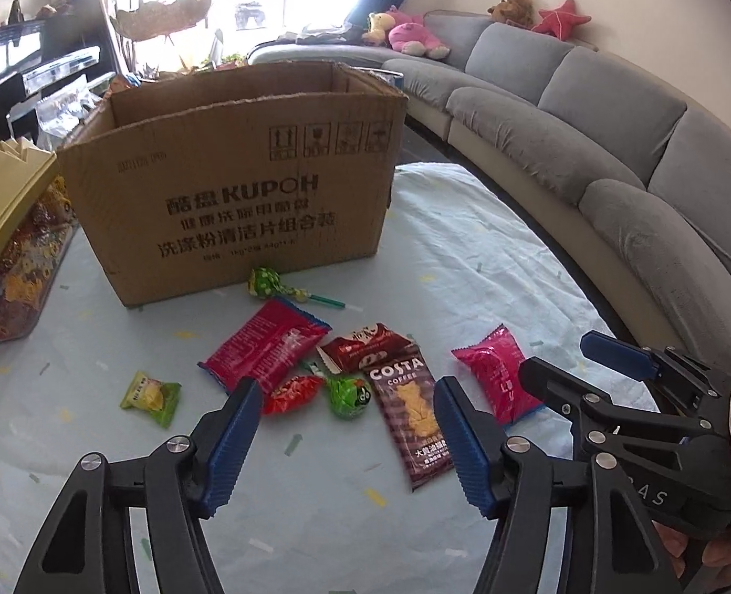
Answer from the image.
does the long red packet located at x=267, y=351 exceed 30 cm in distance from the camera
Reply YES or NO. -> NO.
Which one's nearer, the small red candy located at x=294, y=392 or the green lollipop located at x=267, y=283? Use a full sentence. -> Between the green lollipop located at x=267, y=283 and the small red candy located at x=294, y=392, the nearer to the camera turns out to be the small red candy.
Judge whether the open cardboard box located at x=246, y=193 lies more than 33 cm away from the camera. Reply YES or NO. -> NO.
